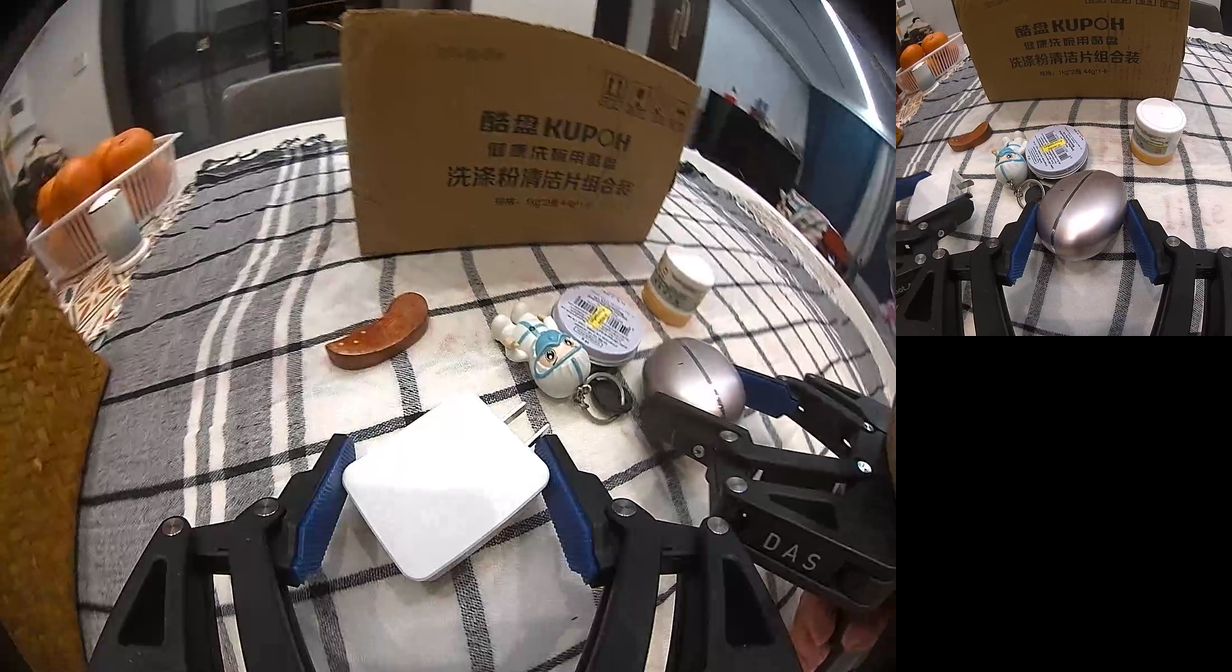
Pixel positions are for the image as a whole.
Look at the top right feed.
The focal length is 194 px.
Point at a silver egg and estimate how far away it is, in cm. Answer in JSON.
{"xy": [1082, 216], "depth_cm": 9.4}
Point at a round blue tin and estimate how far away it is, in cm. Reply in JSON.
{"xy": [1057, 152], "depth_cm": 14.3}
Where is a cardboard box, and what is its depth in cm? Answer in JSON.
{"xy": [1075, 42], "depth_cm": 15.7}
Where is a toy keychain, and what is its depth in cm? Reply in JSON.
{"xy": [1011, 163], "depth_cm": 13.4}
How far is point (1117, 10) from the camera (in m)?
0.13
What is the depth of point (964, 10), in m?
0.12
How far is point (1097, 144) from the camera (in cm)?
17.0
